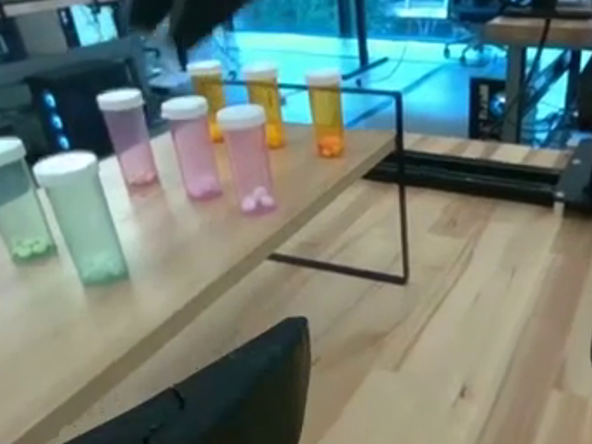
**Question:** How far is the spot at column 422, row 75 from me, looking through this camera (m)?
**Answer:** 3.880 meters

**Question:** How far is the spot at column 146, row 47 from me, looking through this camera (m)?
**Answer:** 4.104 meters

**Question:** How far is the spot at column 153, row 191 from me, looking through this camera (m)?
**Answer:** 0.399 meters

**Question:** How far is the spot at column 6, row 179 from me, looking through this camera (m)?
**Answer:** 0.312 meters

